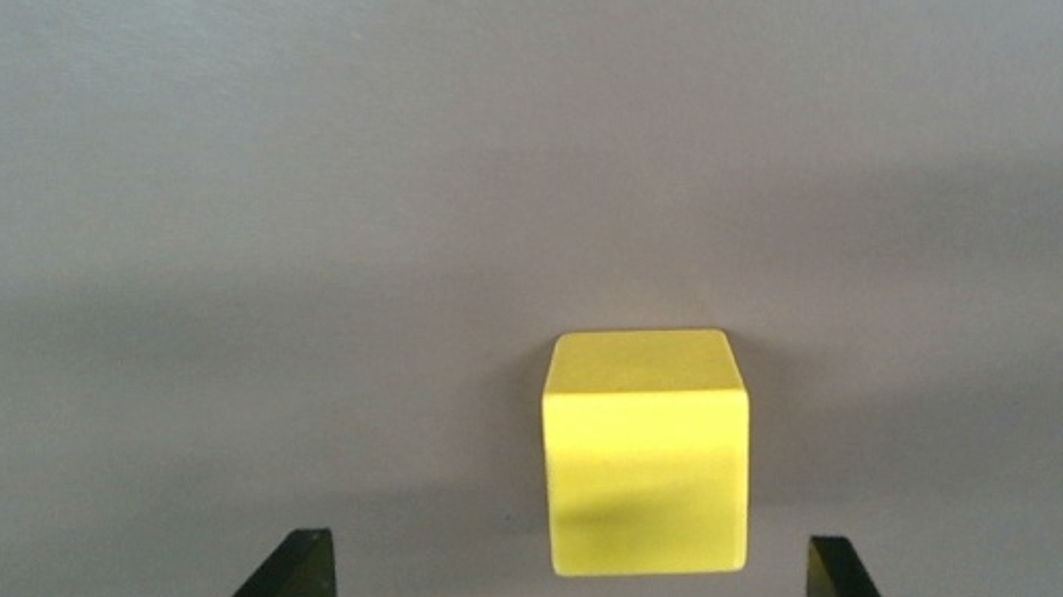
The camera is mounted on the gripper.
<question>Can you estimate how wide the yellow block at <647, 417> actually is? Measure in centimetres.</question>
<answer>4.9</answer>
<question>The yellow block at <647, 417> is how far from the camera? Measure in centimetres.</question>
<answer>19.2</answer>
